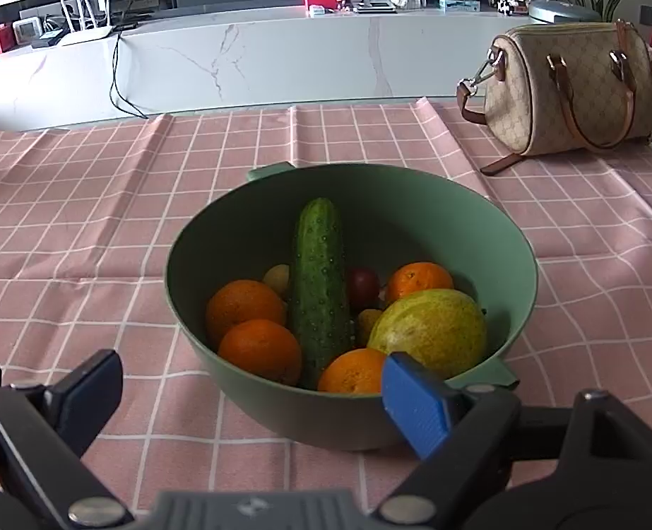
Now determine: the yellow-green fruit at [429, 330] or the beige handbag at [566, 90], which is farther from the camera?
beige handbag

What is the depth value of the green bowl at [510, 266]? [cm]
28.7

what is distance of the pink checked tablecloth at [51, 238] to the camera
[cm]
43.1

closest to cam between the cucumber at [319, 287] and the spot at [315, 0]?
cucumber at [319, 287]

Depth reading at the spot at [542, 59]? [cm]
48.5

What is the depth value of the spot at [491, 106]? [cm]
55.4

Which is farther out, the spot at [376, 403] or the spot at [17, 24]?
spot at [17, 24]

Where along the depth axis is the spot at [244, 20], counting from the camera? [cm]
161.9

